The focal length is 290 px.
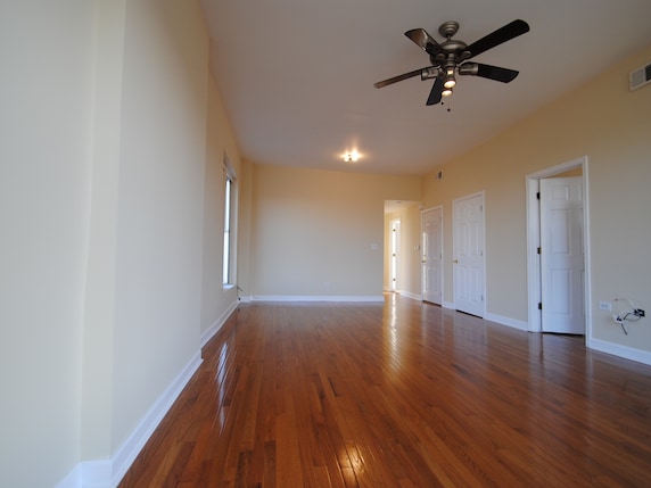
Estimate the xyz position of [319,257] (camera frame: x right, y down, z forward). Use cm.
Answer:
(-13, 30, 628)

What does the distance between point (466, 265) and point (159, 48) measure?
17.1 ft

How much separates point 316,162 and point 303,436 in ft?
16.6

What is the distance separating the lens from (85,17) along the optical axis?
1075 millimetres

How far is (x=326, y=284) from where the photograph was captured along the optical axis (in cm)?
629

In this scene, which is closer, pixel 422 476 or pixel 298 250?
pixel 422 476

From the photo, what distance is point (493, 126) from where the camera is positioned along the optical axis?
13.6 feet

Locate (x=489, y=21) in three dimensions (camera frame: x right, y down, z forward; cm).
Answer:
(131, -178, 228)

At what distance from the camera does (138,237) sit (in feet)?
4.37

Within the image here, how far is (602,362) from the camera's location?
105 inches

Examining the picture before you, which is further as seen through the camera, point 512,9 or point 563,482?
point 512,9

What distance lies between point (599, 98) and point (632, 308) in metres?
2.19

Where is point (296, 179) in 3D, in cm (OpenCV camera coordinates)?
(-63, -141, 624)

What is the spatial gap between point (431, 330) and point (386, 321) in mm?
744

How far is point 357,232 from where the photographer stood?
6.42 meters

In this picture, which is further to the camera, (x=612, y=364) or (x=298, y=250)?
(x=298, y=250)

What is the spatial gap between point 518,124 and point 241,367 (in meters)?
4.66

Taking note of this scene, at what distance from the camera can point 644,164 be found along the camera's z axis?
266cm

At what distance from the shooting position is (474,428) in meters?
1.56

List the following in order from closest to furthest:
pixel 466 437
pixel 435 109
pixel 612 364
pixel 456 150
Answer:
pixel 466 437
pixel 612 364
pixel 435 109
pixel 456 150

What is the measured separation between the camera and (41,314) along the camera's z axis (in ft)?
3.02

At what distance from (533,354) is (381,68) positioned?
327 centimetres

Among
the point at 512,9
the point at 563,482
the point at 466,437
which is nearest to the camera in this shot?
the point at 563,482
